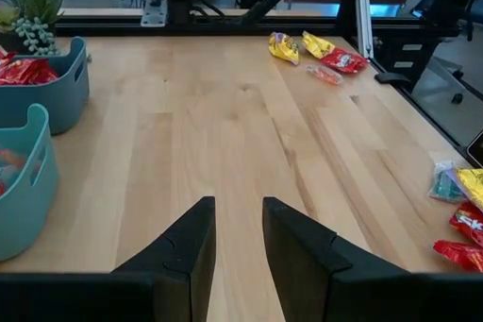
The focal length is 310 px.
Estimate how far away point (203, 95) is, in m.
0.48
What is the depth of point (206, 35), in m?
0.65
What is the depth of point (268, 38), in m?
0.65
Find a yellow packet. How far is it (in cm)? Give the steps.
Pixel: (283, 44)
Endpoints: (280, 57), (289, 36)
Apparent size = √((289 − 280)² + (57 − 36)²) = 23 px
Physical size ≈ 4.2 cm
Depth = focal length × physical size ÷ apparent size = 310 × 4.2 ÷ 23 = 56.6 cm
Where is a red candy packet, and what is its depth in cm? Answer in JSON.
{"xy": [477, 260], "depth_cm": 24.6}
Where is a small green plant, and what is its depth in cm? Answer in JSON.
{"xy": [0, 16], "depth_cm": 48.7}
